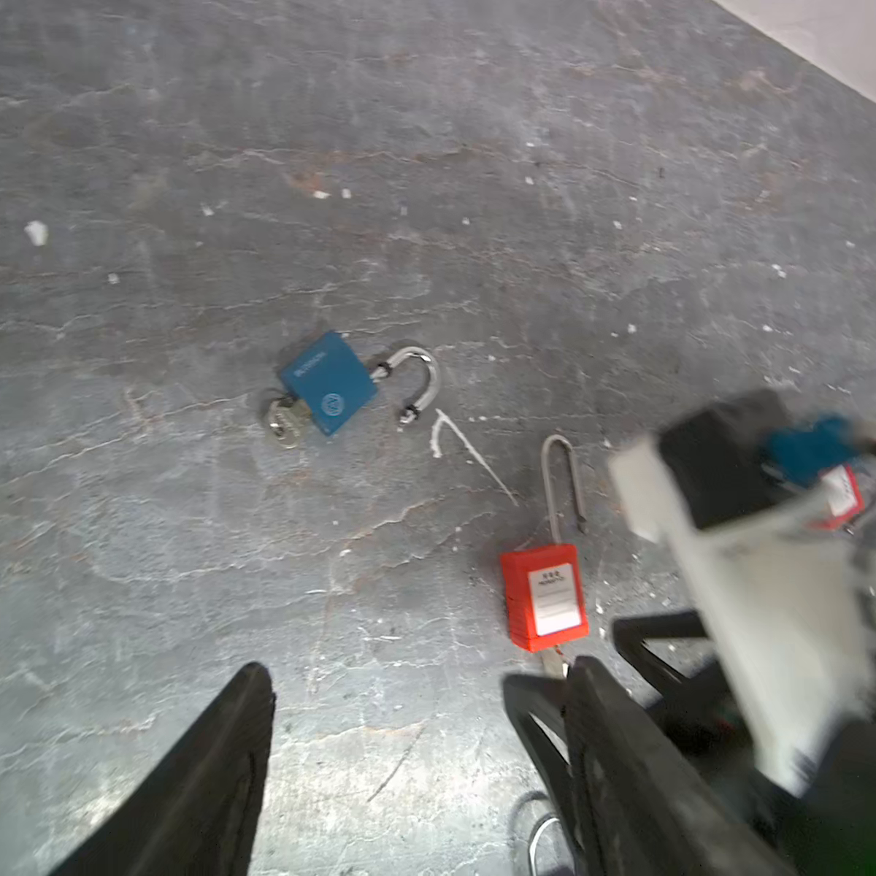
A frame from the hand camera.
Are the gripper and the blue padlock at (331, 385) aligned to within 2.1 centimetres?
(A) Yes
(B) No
B

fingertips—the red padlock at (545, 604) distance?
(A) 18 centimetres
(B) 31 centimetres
A

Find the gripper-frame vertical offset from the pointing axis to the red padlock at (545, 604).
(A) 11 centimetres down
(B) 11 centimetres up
A

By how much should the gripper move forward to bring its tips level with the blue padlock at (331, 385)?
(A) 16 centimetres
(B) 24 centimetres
A

